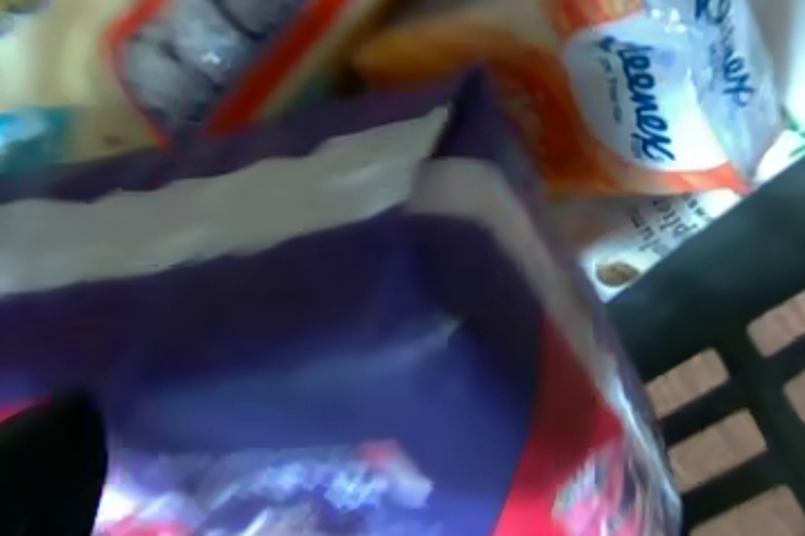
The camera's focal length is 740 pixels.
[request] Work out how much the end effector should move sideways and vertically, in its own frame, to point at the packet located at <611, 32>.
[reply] Move the gripper 1.1 in right and 1.5 in up.
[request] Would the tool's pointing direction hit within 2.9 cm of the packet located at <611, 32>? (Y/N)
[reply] N
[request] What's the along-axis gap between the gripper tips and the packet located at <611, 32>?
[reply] About 2.1 in along the axis.
